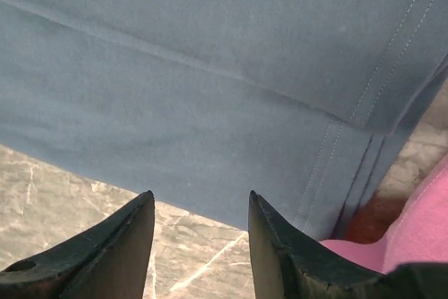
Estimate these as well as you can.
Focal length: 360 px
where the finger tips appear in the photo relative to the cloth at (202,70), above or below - below
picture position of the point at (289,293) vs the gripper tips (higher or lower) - lower
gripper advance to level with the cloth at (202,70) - 3.0 inches
